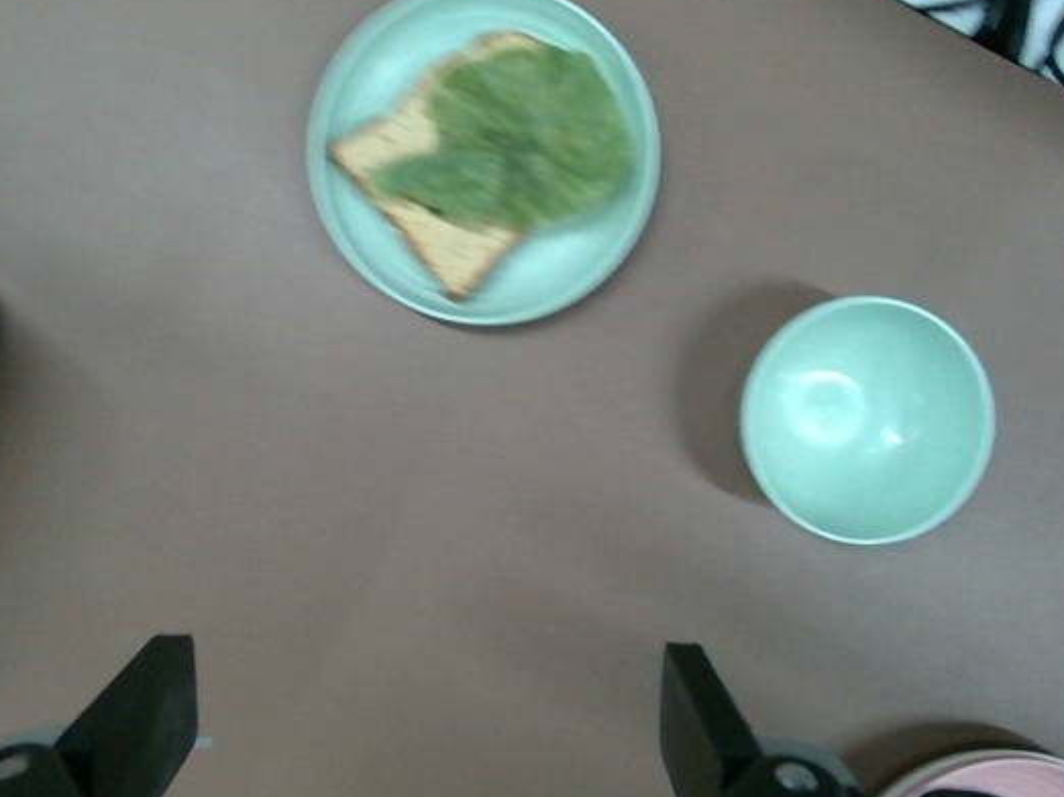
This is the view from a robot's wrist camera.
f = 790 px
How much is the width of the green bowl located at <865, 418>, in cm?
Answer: 13.7 cm
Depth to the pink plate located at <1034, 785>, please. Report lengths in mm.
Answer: 463 mm
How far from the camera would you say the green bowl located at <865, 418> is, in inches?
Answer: 18.3 in
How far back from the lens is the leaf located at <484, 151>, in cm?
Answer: 44.1 cm
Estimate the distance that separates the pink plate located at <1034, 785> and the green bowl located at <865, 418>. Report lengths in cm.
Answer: 23.9 cm
